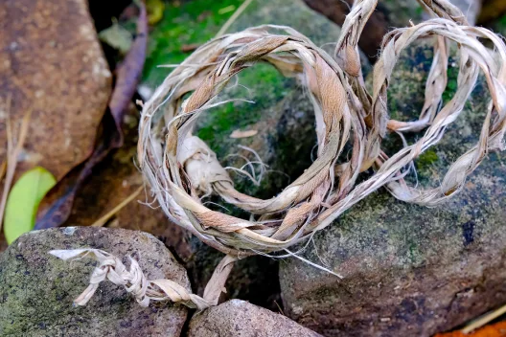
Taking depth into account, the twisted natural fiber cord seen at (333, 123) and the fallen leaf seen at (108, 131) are 11 cm apart.
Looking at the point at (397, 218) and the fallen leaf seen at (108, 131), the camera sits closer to the point at (397, 218).
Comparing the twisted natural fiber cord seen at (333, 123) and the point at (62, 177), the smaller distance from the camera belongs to the twisted natural fiber cord seen at (333, 123).
